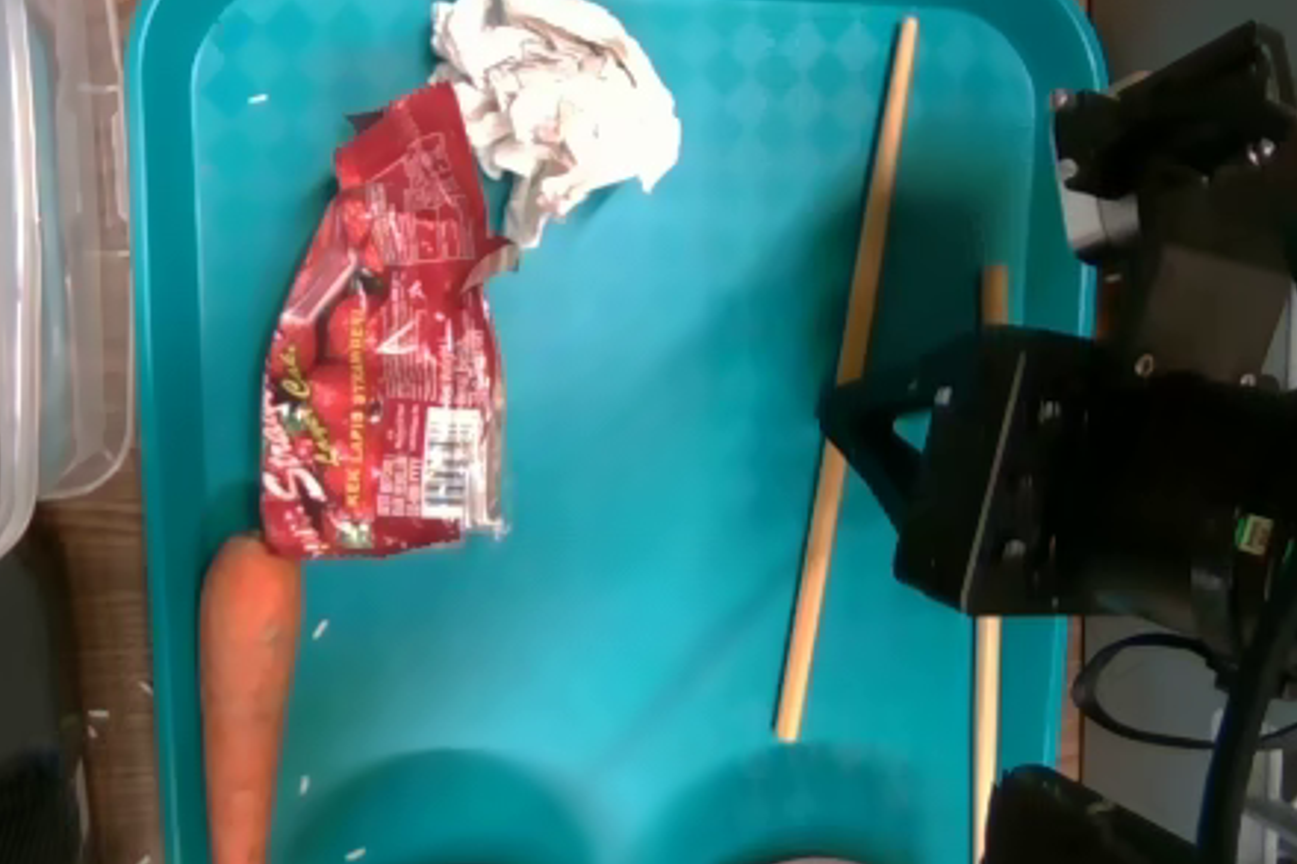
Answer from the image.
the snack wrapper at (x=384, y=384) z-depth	11.0 in
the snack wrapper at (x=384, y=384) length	5.1 in
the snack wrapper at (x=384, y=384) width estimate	2.4 in
